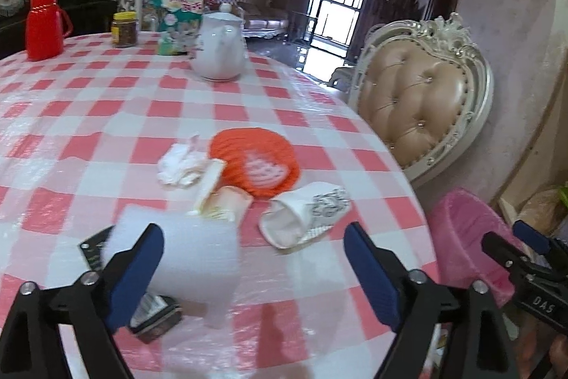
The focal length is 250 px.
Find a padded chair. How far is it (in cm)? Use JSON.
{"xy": [421, 96], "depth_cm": 54.5}
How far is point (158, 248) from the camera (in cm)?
10.0
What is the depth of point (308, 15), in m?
4.700
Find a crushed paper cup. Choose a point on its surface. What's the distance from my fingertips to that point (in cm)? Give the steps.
Where the fingertips would meet: pixel (254, 225), depth ≈ 13.1 cm
Crushed paper cup: pixel (308, 214), depth ≈ 20.7 cm
Ahead = object depth − fingertip depth = 20.7 − 13.1 = 7.6 cm
Right of the fingertips ≈ 4.7 cm
Down from the fingertips ≈ 1.2 cm
Distance = √(ahead² + right² + down²) = √(7.6² + 4.7² + 1.2²) = 9.0 cm
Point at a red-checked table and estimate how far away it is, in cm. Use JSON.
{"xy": [53, 137], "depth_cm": 28.3}
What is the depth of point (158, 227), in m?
0.102
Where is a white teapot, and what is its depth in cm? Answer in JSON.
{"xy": [221, 52], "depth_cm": 45.4}
